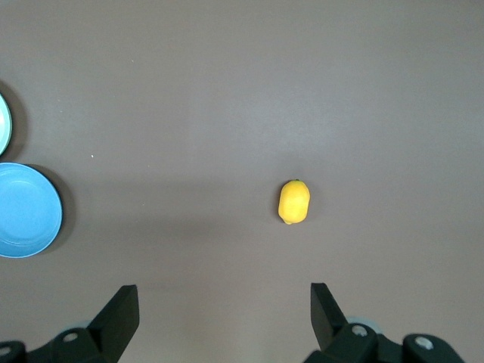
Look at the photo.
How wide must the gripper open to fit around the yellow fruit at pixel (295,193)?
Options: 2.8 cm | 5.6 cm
5.6 cm
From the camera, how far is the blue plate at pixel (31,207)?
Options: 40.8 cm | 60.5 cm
60.5 cm
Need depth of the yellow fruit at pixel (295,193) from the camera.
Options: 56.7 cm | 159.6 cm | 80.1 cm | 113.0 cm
56.7 cm
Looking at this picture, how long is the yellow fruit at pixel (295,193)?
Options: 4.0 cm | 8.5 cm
8.5 cm
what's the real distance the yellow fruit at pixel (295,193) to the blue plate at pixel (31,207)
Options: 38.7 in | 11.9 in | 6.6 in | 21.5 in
21.5 in
